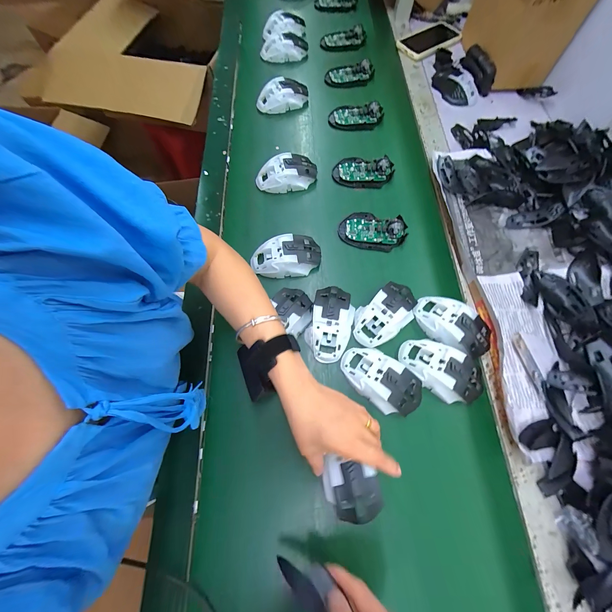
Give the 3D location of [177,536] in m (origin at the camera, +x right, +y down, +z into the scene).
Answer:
(-0.155, 0.279, 0.326)

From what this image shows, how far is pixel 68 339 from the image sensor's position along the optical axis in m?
0.180

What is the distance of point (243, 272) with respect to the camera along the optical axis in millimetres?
332

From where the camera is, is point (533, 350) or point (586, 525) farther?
point (533, 350)

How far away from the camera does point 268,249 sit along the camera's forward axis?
446 mm

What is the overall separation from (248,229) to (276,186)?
143 mm

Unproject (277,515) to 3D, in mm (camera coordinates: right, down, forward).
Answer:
(-40, 298, 382)

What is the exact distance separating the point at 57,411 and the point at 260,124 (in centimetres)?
66.5

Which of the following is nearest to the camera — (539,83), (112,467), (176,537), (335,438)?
(112,467)

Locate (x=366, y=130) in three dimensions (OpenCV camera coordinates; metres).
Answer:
(0.132, -0.386, 0.590)

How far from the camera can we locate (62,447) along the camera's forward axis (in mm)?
171

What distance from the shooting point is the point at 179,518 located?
13.23 inches

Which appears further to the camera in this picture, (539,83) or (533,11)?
(539,83)

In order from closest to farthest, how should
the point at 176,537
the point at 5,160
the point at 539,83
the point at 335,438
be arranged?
the point at 5,160 → the point at 335,438 → the point at 176,537 → the point at 539,83

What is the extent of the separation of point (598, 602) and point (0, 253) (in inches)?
24.71

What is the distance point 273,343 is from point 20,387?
20.0cm

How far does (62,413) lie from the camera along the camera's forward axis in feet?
0.565

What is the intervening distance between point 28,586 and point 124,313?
167 millimetres

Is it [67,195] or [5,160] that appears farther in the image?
[67,195]

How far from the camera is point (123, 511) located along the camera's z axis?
212 millimetres

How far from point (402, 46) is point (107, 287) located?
91.9 cm

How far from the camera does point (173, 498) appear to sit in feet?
1.139

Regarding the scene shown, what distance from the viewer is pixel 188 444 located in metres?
0.370
